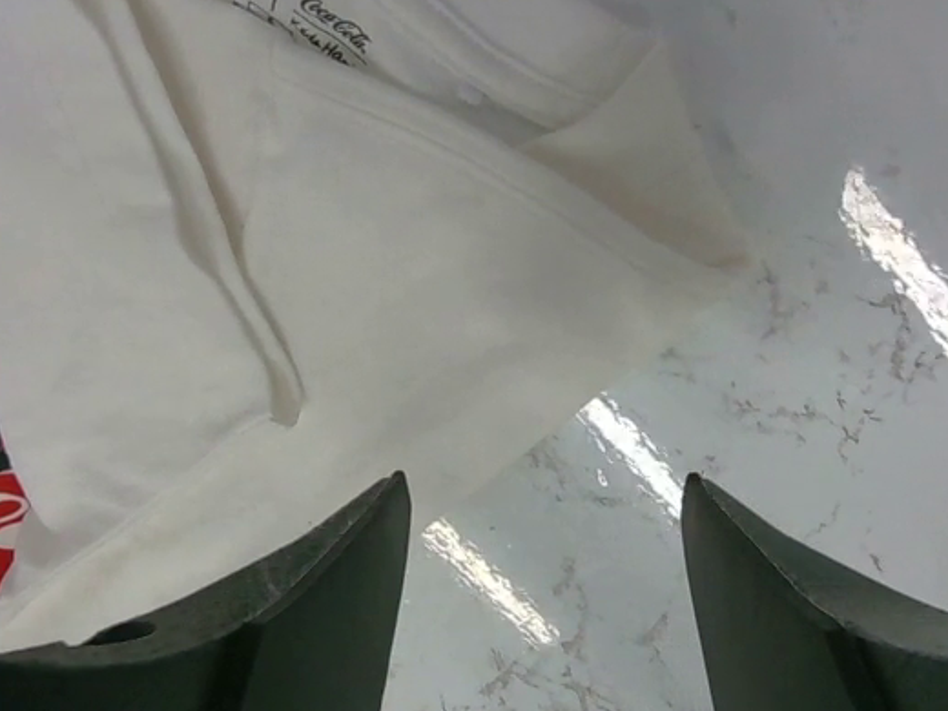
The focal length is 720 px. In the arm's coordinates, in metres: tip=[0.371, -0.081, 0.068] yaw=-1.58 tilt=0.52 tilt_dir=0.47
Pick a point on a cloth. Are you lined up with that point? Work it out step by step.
Cloth: pixel (287, 285)
Spot straight below the gripper: (596, 392)
Gap right in the image: about -0.092 m
Gap up in the image: about 0.026 m
Image right, in the arm's axes = (cos(yaw), sin(yaw)) = (cos(-1.58), sin(-1.58)) = (-0.009, -1.000)
Image up, in the arm's axes = (-sin(yaw), cos(yaw)) = (1.000, -0.009)
Move = gap right * image right + gap up * image up = -0.092 * (-0.009, -1.000) + 0.026 * (1.000, -0.009) = (0.027, 0.092) m
New position = tip + move = (0.371, -0.081) + (0.027, 0.092) = (0.398, 0.011) m
Length of the move = sqrt(0.027^2 + 0.092^2) = 0.096 m
Lined up (within 0.02 m)? 0.096 >= 0.02, so no
